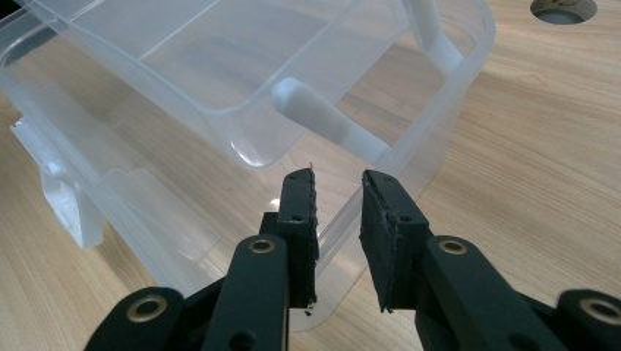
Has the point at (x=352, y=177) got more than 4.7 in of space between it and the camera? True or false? True
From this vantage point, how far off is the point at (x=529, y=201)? Looking through the camera, the point at (x=529, y=201) is about 0.200 m away.
